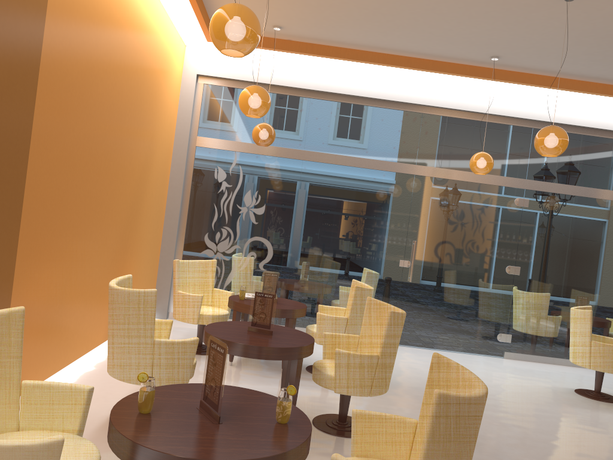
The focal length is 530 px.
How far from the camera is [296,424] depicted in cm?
235

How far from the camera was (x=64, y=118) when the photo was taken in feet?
13.0

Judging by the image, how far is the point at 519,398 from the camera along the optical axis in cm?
574

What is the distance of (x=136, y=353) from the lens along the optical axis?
11.7 ft

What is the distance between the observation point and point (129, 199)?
5777mm

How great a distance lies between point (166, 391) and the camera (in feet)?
8.43

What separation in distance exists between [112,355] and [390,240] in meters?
4.83

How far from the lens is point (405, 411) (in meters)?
4.82

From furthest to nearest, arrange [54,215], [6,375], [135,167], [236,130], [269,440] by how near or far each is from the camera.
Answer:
[236,130]
[135,167]
[54,215]
[6,375]
[269,440]

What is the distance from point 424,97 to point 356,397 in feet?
14.7

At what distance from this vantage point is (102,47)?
4496 millimetres

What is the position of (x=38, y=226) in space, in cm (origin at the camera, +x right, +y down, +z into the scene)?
(-189, -3, 375)

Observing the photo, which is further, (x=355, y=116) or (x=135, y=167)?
(x=355, y=116)

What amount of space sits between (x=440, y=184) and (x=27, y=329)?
5.74 meters

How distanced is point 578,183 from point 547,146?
134 inches

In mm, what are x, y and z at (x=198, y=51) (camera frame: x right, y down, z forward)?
(-1526, -2523, 7496)

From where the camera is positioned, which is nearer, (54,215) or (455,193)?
(54,215)

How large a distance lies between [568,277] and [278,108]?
4.91m

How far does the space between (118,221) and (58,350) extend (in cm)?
157

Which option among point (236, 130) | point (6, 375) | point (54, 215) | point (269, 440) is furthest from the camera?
point (236, 130)

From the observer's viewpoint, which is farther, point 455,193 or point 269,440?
point 455,193

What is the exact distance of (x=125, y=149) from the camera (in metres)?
5.43

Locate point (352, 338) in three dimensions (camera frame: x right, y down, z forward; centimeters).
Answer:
(40, 94, 458)
